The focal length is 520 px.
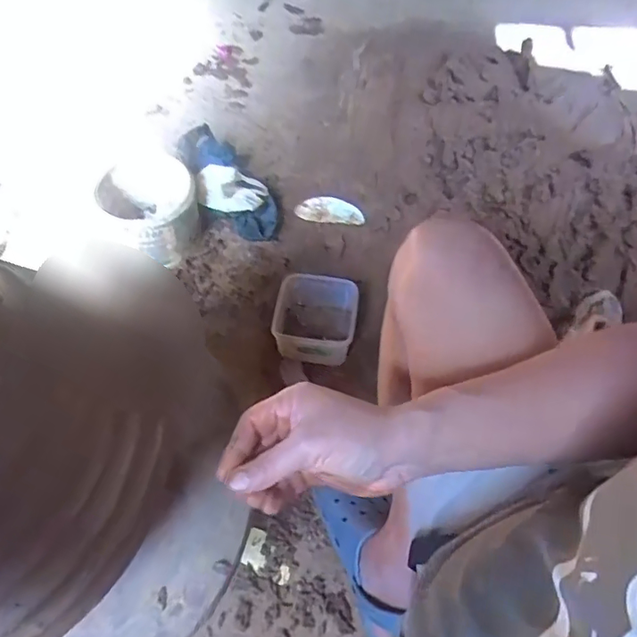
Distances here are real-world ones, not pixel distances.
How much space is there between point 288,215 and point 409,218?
9.53 inches

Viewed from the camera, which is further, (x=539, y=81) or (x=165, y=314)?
(x=539, y=81)

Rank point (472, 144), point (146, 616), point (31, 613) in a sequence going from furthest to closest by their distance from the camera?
point (472, 144) > point (146, 616) > point (31, 613)

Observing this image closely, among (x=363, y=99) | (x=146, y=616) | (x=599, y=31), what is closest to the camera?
(x=146, y=616)

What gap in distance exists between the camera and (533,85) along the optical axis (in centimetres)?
104.8

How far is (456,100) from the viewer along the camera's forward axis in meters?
1.148

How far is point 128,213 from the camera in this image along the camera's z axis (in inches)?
40.29

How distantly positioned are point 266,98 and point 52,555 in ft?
3.736

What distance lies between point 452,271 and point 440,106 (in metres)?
0.751

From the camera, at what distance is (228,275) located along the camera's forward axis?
3.149ft

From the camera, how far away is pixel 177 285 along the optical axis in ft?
3.046

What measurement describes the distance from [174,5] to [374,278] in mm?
1014

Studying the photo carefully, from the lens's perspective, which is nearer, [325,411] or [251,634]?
[325,411]

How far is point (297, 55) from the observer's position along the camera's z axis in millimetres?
1229

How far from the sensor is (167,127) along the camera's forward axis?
1.273 meters

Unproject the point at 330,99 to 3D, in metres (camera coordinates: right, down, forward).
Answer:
(0.027, -0.490, 1.154)

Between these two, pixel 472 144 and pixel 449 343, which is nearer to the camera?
pixel 449 343

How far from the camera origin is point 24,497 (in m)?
0.288

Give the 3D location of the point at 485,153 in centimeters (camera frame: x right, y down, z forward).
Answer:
(31.4, -30.9, 96.9)

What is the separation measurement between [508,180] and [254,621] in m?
0.803

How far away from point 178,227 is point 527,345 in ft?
2.151

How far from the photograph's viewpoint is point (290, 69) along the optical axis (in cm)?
120.0

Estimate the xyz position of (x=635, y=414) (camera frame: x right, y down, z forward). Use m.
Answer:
(0.222, 0.067, 0.362)
